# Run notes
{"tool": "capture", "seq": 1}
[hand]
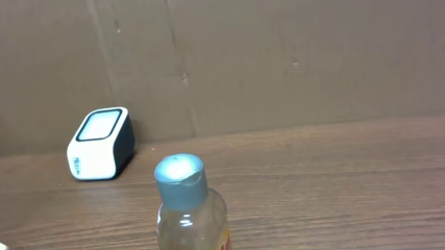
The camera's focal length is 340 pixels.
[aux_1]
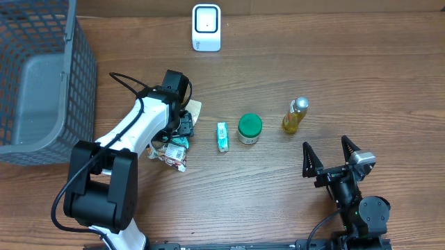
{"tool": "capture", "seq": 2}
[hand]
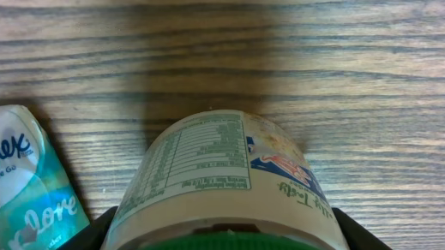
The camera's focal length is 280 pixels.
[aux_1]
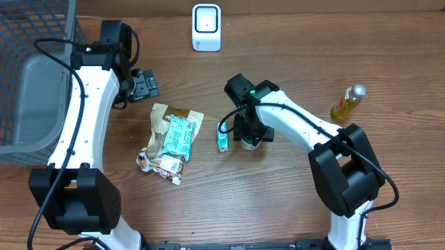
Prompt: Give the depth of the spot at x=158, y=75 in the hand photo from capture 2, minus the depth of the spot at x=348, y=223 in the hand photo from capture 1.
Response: -10.7 inches

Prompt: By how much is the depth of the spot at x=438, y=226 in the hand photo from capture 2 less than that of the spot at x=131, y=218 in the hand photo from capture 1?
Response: 12.1 inches

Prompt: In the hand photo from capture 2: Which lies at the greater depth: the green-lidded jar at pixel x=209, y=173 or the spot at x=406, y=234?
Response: the spot at x=406, y=234

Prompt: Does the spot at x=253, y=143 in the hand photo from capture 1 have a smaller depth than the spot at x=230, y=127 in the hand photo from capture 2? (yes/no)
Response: no

